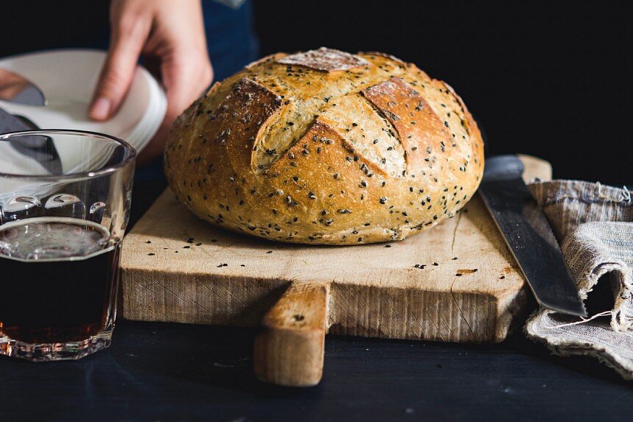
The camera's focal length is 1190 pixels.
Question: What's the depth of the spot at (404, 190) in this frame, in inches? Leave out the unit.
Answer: 26.6

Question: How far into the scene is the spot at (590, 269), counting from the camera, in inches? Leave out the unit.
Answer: 25.7

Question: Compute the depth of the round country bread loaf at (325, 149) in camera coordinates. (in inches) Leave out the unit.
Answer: 26.5

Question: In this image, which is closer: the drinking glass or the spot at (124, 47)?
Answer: drinking glass

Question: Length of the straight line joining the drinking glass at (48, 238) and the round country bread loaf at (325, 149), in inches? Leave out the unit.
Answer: 6.4

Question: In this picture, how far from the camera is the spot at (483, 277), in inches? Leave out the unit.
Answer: 25.8

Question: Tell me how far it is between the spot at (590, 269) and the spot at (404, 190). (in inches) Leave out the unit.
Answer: 4.4

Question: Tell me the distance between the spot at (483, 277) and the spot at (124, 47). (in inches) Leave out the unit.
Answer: 12.9

